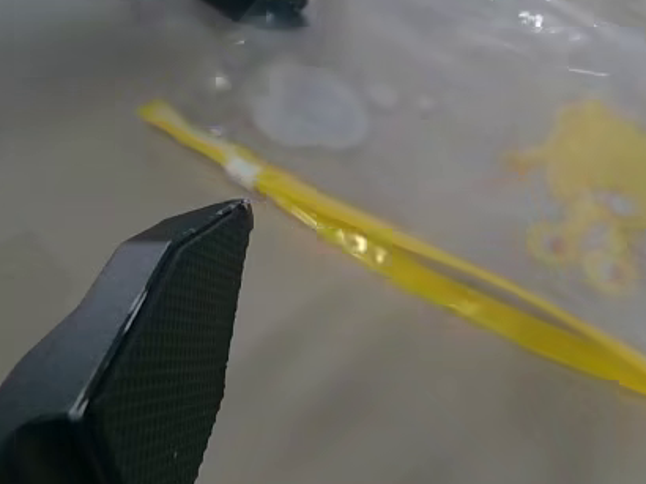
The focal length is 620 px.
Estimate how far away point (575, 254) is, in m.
0.23
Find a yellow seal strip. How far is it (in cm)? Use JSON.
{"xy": [405, 259], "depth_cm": 22.4}
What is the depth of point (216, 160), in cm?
24.6
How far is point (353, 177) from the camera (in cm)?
25.0
